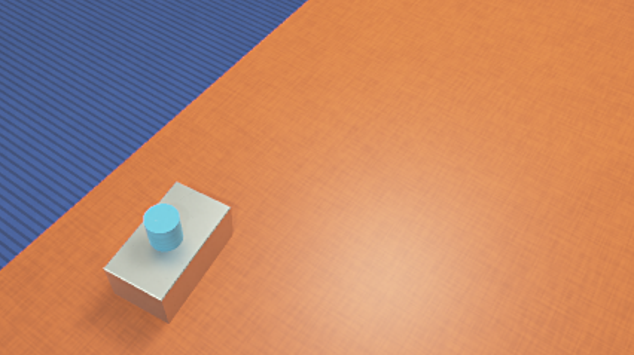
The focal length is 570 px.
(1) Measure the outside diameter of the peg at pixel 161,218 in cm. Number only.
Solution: 2
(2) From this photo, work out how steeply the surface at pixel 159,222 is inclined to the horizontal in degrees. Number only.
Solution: 0
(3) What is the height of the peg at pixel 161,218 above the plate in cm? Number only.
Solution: 2
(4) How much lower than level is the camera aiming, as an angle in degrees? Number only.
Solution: 51
